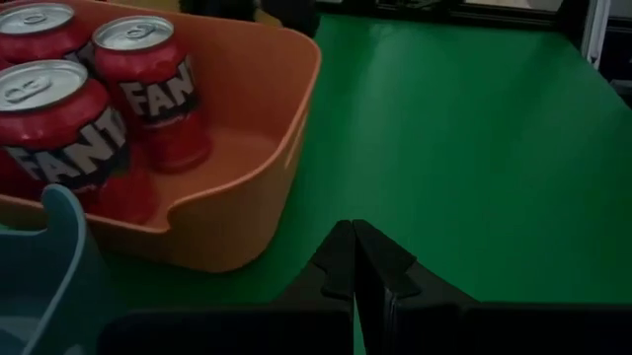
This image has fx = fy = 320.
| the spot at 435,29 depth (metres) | 0.56 |
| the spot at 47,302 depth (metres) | 0.23 |
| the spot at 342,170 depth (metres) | 0.33 |
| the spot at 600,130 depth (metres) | 0.39 |
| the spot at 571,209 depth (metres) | 0.30 |
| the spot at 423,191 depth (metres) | 0.31 |
